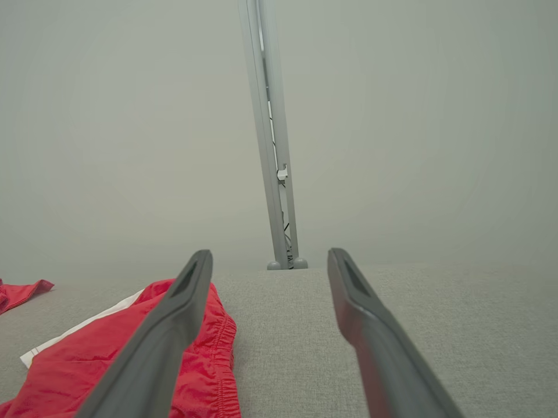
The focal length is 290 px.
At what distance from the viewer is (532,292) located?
0.369 m

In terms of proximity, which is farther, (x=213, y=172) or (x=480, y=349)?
(x=213, y=172)

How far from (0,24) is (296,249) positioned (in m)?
0.923

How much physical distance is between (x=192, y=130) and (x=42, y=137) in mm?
410

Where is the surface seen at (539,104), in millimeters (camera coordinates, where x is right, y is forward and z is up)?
(544, 605, 220)

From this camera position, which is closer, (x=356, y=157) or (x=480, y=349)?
(x=480, y=349)

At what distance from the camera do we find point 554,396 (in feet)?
0.745

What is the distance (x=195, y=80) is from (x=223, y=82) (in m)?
0.066

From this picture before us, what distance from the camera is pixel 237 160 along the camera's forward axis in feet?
2.333

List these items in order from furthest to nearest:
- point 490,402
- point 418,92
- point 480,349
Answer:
1. point 418,92
2. point 480,349
3. point 490,402

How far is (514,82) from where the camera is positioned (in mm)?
597

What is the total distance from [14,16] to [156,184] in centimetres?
51.4

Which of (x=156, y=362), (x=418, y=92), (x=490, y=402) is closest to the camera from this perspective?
(x=156, y=362)

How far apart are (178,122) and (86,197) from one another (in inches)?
13.63

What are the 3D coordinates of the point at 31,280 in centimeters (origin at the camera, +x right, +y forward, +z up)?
(-79.5, 87.6, -23.2)

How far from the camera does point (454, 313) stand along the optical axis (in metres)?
0.341

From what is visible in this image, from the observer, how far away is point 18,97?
0.684 metres

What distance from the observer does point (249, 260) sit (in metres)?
0.799

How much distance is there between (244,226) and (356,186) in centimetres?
30.2

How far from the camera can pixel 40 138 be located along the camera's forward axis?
0.717 metres

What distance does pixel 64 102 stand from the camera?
2.245 feet

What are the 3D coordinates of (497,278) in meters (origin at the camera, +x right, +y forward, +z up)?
(0.306, 0.410, -0.098)
